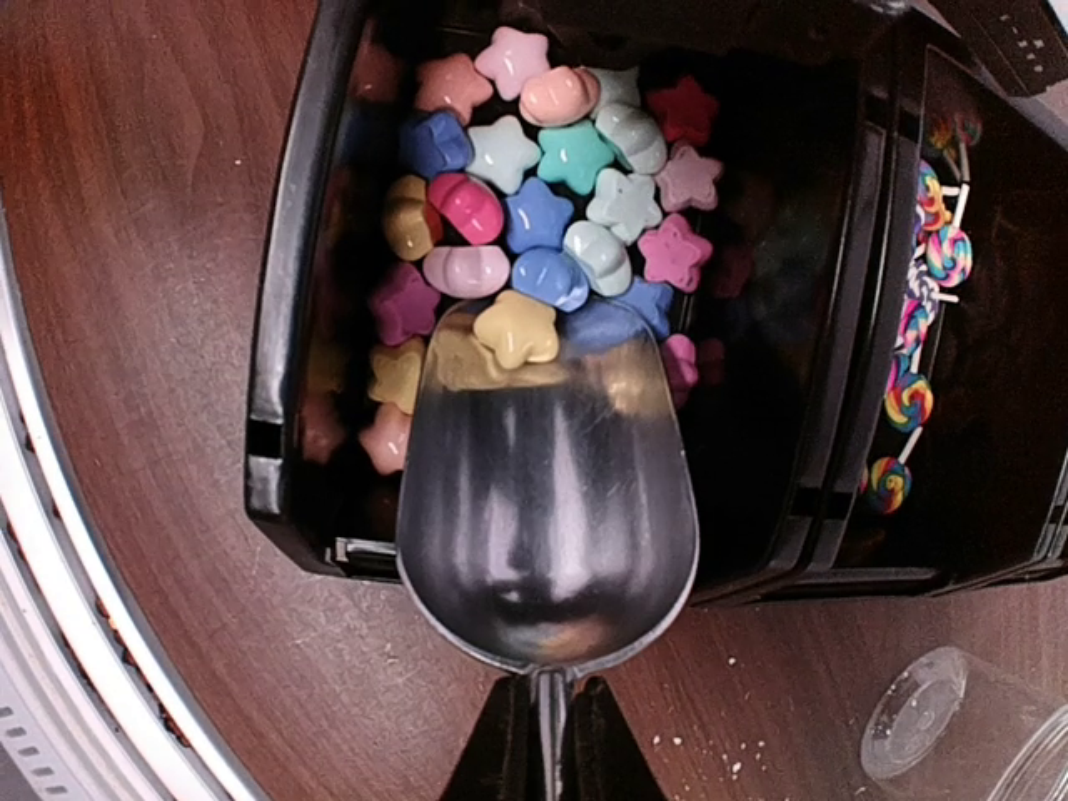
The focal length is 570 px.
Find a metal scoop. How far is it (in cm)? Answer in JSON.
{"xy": [546, 526], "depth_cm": 11.4}
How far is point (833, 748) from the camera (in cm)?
21.8
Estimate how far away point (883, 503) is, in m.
0.199
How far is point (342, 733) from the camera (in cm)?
17.8
